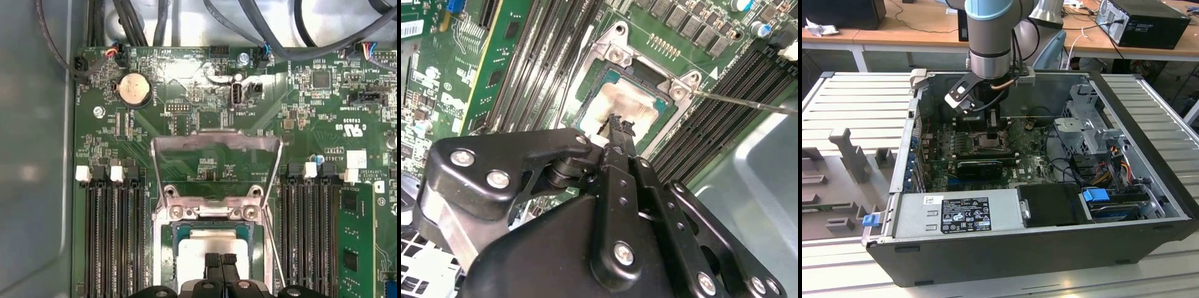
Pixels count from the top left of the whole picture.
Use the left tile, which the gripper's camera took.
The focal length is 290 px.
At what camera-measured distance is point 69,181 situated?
0.18 metres

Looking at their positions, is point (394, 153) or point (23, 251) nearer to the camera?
point (23, 251)

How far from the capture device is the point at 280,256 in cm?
17.7

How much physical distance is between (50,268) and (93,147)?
0.246 ft

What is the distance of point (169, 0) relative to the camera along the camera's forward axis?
0.684 ft

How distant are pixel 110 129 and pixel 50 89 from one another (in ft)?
0.14

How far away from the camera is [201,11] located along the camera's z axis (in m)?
0.21

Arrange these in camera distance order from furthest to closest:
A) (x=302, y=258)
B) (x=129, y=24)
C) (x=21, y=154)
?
1. (x=129, y=24)
2. (x=302, y=258)
3. (x=21, y=154)

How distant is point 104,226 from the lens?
180 mm

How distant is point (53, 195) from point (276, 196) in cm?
13.6

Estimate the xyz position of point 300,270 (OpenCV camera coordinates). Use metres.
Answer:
(0.065, 0.077, 0.176)

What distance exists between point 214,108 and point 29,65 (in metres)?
0.10

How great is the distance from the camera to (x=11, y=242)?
129mm

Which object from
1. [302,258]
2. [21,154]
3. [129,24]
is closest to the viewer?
[21,154]

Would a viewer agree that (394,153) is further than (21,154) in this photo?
Yes

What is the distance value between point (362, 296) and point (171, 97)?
16.1cm

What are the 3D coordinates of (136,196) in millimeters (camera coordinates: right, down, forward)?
(-39, 30, 180)

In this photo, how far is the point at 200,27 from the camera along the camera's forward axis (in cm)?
20.6

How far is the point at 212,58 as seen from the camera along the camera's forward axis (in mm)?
190

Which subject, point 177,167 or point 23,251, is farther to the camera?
point 177,167

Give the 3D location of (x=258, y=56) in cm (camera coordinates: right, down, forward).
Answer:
(3.8, -5.7, 17.7)

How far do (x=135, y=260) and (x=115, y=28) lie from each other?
16.1cm

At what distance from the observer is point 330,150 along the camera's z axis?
0.18 meters
